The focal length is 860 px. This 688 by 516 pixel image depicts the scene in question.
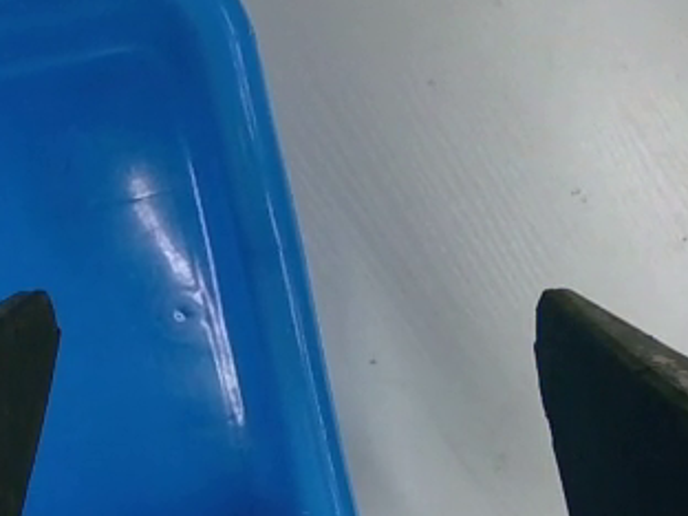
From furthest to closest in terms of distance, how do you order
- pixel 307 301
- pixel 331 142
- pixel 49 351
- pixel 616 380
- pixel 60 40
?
pixel 331 142 → pixel 60 40 → pixel 307 301 → pixel 49 351 → pixel 616 380

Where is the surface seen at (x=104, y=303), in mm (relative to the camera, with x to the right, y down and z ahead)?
(-105, 19, 374)

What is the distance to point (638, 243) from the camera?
1.276 ft

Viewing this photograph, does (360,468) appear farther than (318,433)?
Yes

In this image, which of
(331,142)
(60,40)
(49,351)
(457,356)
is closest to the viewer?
(49,351)

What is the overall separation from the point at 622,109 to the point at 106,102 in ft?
0.72

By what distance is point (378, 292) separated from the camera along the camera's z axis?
0.39 m

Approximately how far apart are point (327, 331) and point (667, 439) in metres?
0.29

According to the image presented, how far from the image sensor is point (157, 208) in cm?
36.3

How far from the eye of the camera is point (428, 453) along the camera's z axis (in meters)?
0.41

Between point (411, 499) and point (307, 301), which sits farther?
point (411, 499)

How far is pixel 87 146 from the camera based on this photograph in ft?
1.16

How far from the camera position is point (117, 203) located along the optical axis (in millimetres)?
361

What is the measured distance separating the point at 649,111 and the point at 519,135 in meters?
0.06

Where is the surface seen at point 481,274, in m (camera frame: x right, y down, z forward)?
(0.061, 0.007, 0.388)

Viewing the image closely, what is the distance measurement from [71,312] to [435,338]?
0.16 metres

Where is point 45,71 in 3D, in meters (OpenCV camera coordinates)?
(-0.123, -0.076, 0.342)

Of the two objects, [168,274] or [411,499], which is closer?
[168,274]

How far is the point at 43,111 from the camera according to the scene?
0.35 metres

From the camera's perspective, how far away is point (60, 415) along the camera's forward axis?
1.270 feet

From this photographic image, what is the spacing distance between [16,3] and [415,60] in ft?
0.57

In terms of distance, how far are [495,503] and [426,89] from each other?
201 mm

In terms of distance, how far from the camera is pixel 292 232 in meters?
0.25
